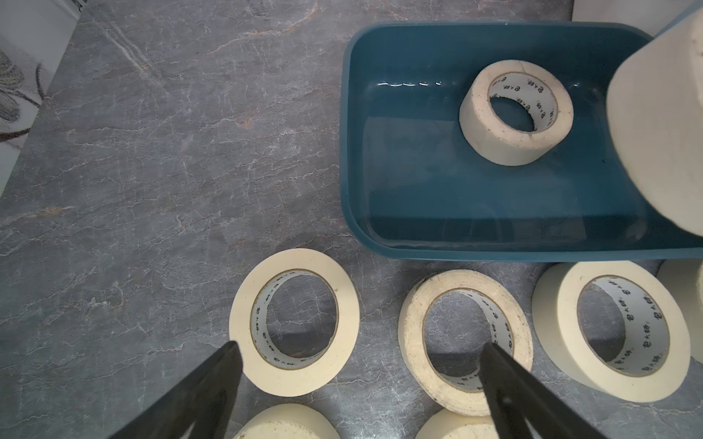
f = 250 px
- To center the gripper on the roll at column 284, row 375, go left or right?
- Left.
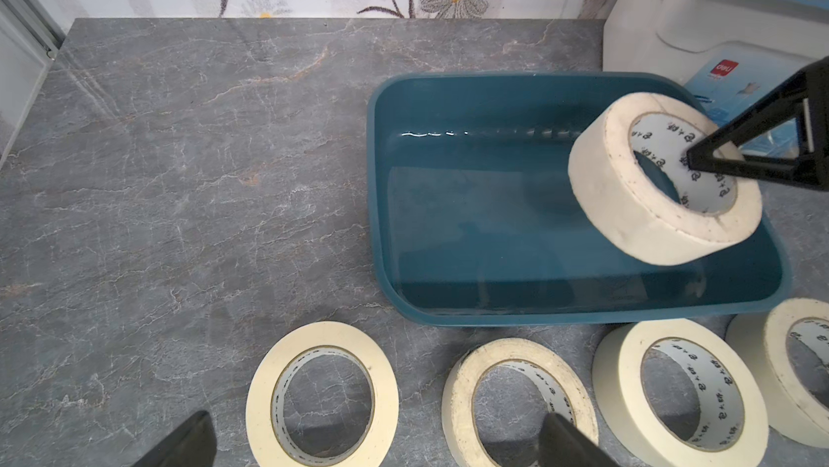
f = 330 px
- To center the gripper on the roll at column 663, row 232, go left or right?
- Right.
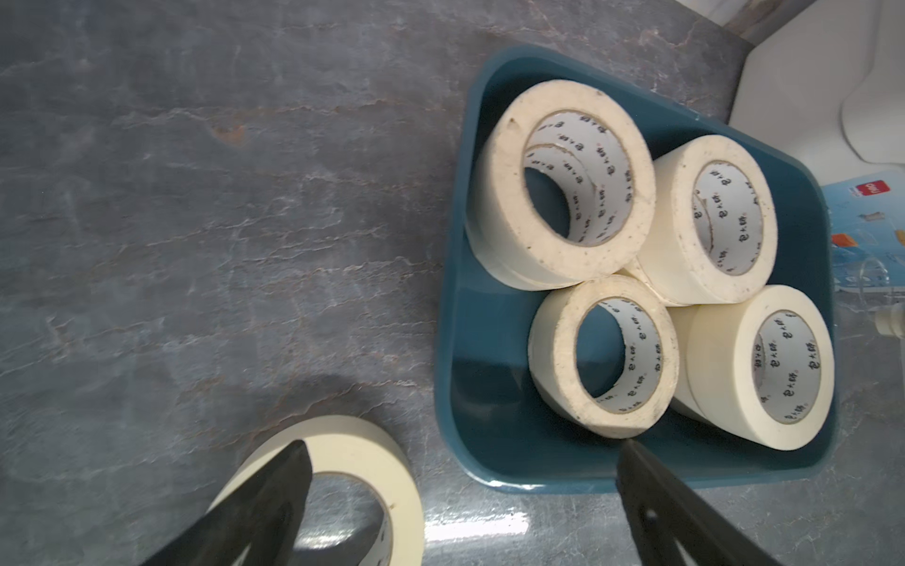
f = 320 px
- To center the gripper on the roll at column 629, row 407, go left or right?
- Right.
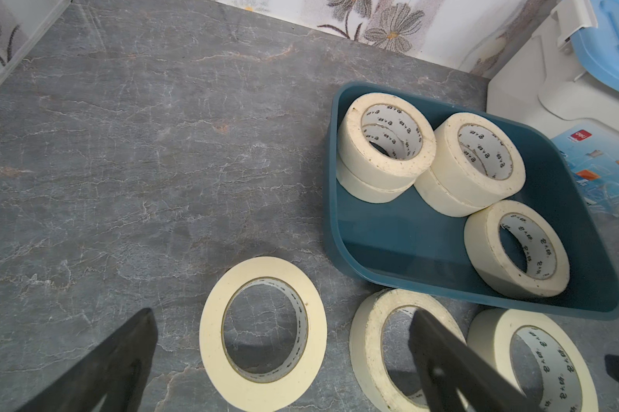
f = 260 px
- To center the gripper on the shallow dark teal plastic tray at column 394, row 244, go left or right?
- Right.
